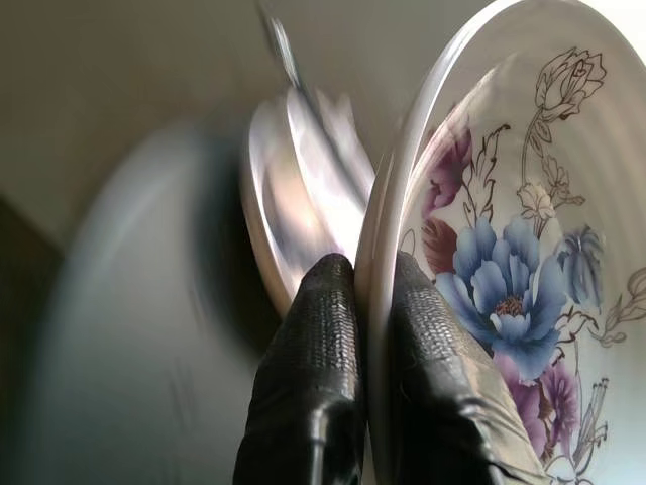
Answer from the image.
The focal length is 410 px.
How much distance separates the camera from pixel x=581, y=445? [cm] 16.0 centimetres.
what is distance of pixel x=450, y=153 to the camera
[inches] 5.4 inches.
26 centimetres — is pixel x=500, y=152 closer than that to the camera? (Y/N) Y.
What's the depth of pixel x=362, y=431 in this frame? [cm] 6.1 centimetres.
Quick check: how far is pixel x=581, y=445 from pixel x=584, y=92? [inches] 5.4 inches.
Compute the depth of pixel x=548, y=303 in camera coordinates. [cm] 16.6 centimetres.
